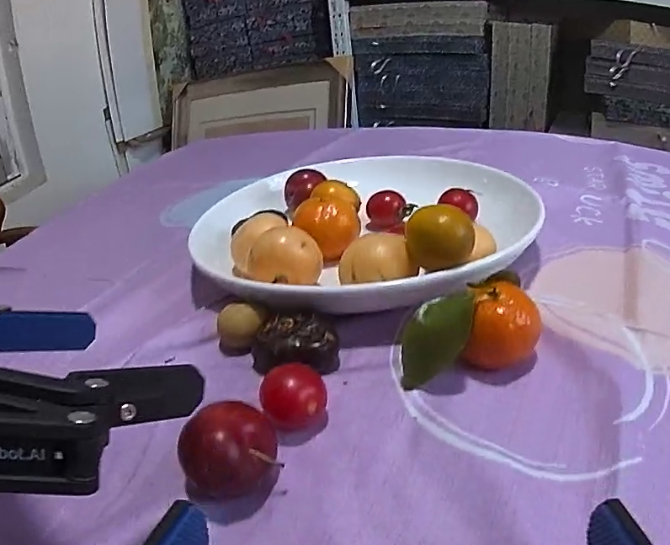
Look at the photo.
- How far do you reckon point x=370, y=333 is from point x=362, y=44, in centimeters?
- 135.5 cm
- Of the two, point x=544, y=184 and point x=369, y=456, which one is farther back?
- point x=544, y=184
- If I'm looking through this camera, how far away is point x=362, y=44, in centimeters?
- 143.8 cm
